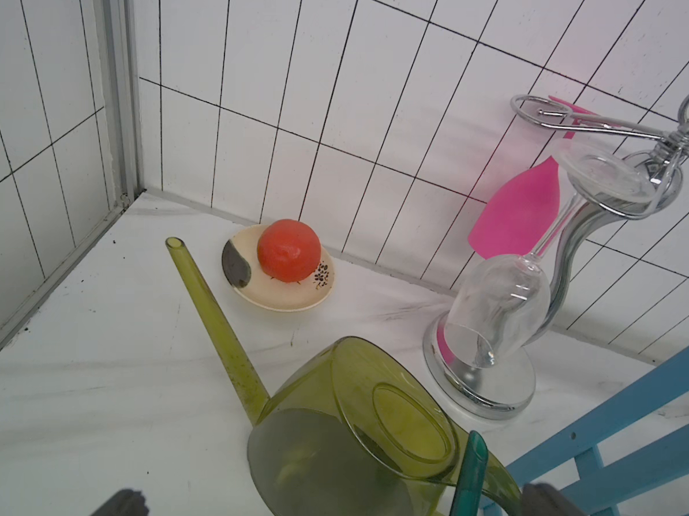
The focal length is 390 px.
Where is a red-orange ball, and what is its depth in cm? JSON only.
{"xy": [289, 249], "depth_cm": 49.1}
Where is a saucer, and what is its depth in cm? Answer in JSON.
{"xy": [273, 293], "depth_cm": 49.9}
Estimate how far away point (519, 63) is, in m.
0.432
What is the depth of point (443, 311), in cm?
58.0
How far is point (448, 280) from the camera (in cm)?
62.7
